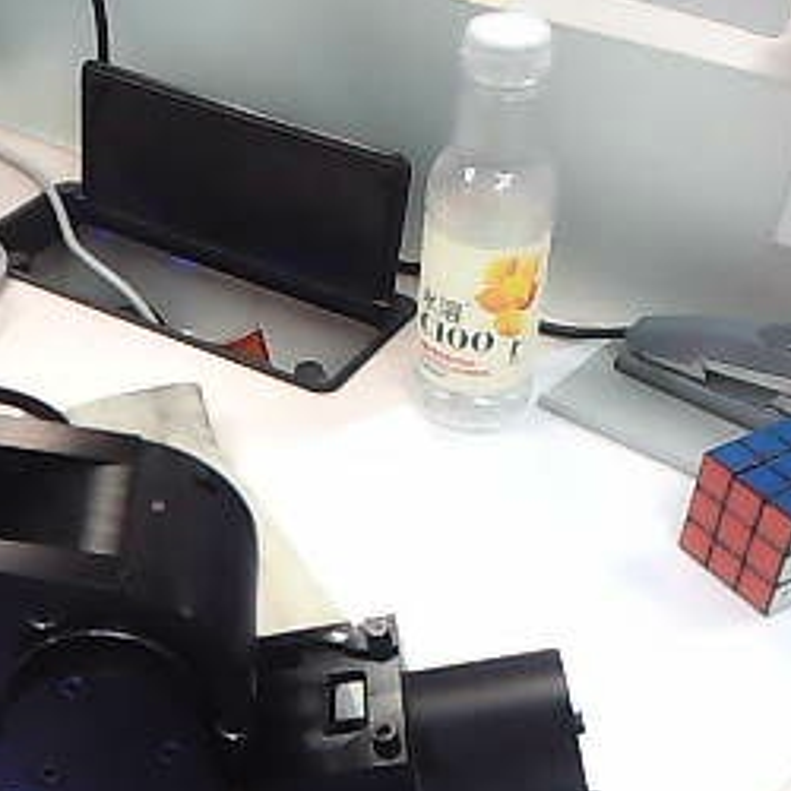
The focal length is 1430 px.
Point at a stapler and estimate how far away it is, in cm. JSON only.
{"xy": [751, 374], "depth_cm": 76.1}
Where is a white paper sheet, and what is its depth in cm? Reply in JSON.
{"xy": [526, 536], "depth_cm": 69.8}
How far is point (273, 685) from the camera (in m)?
0.300
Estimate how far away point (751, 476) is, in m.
0.649
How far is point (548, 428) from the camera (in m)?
0.767
